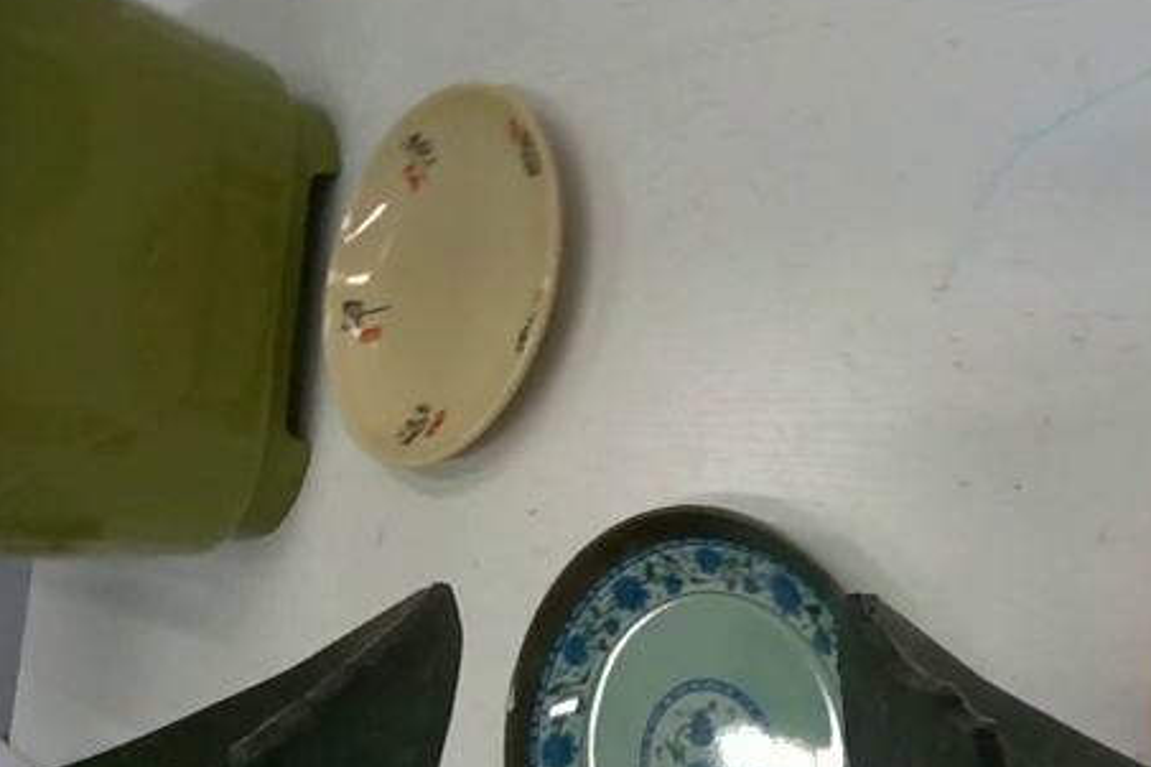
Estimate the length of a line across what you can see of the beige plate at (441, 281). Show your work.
Real size ≈ 14.8 cm
Opposite edges: (396, 461), (490, 88)
Apparent size = √((490 - 396)² + (461 - 88)²) = 385 px
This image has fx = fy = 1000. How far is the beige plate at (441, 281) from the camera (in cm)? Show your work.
Depth = focal length × real size / apparent size = 1000 × 14.8 / 385 = 38.4 cm
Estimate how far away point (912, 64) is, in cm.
27.5
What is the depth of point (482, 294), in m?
0.389
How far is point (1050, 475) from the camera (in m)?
0.239
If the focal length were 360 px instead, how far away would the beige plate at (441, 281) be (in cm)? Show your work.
Depth = focal length × real size / apparent size = 360 × 14.8 / 385 = 13.8 cm
